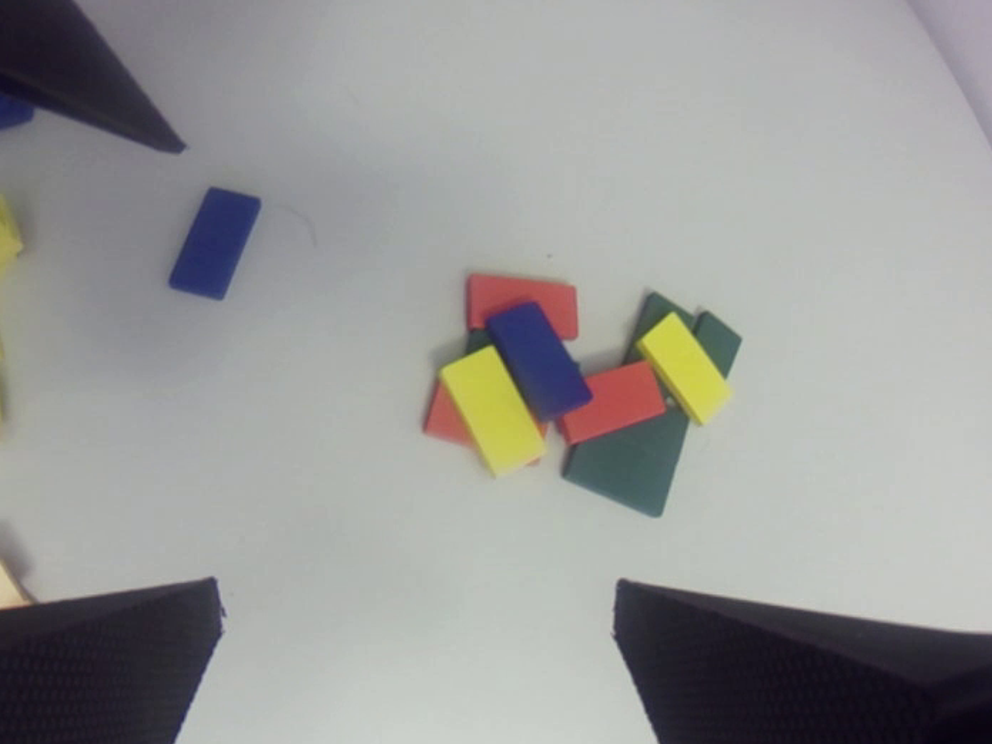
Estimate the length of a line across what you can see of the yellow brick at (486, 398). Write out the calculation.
Physical span ≈ 4.1 cm
Edges: (465, 357), (521, 464)
Span in the image = sqrt((521 - 465)^2 + (464 - 357)^2) = 121 px
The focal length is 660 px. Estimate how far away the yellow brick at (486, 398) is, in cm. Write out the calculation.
Distance = focal length * physical span / span in the image = 660 * 4.1 / 121 = 22.4 cm
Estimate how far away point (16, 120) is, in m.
0.22
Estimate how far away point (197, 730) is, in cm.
19.8
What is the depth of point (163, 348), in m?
0.22
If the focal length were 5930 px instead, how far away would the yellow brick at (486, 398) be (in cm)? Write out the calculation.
Distance = focal length * physical span / span in the image = 5930 * 4.1 / 121 = 200.9 cm
